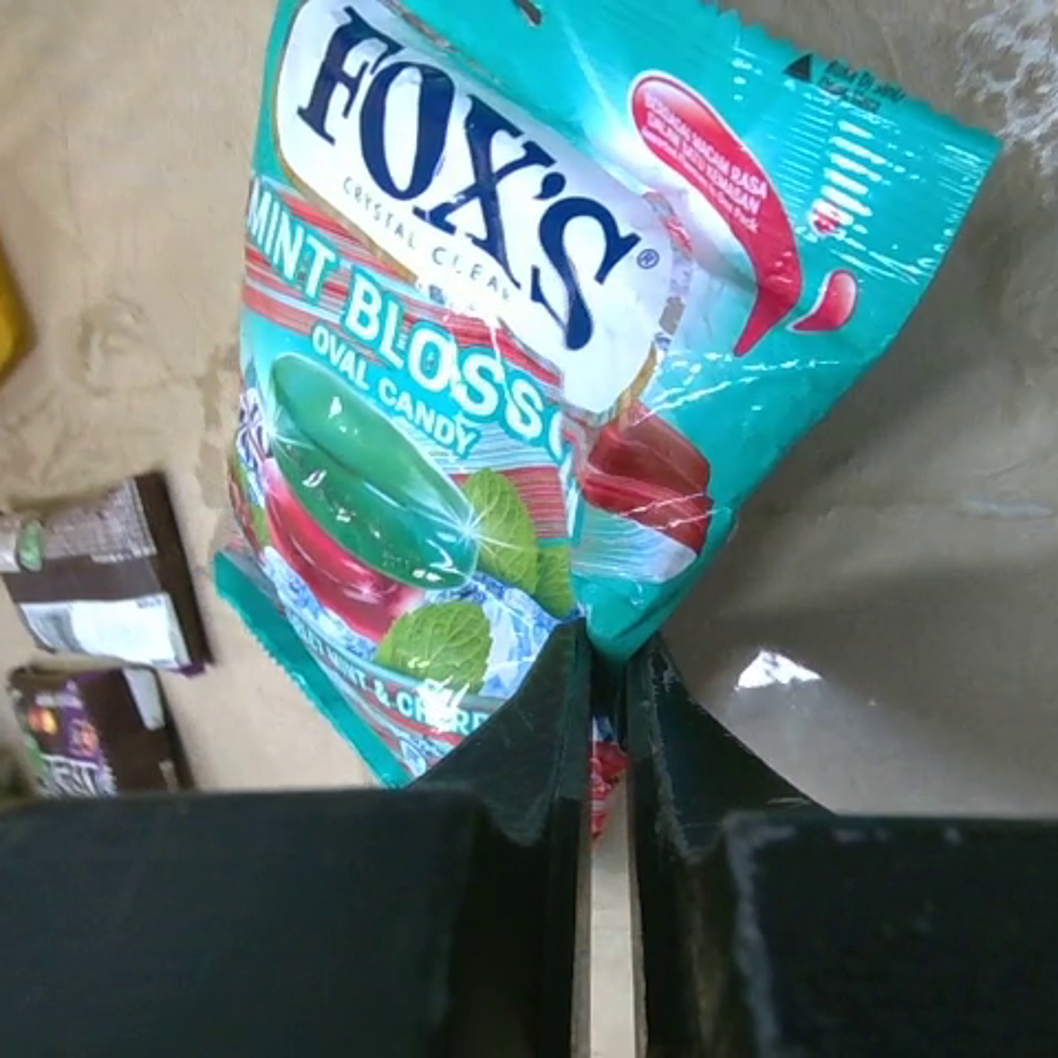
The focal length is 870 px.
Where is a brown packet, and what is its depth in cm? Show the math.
Position in the image: (95, 571)
Endpoints: (77, 498), (114, 657)
Apparent span = √((114 − 77)² + (657 − 498)²) = 163 px
True span ≈ 5.1 cm
Depth = focal length × true span ÷ apparent span = 870 × 5.1 ÷ 163 = 27.2 cm
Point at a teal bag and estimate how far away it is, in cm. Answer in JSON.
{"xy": [580, 252], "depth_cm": 11.1}
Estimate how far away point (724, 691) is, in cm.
16.0
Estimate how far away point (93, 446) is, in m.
0.278
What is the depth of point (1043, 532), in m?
0.121
